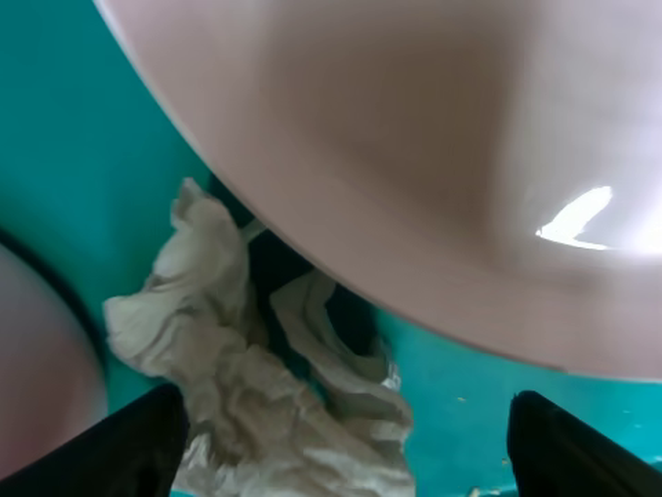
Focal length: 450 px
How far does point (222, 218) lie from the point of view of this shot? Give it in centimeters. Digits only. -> 8.1
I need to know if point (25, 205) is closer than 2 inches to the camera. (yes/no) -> no
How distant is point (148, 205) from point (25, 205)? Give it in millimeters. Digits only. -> 29
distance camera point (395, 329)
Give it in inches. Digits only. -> 4.2
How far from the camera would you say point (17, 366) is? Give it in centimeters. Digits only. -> 8.6
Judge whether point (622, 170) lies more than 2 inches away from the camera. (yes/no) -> yes
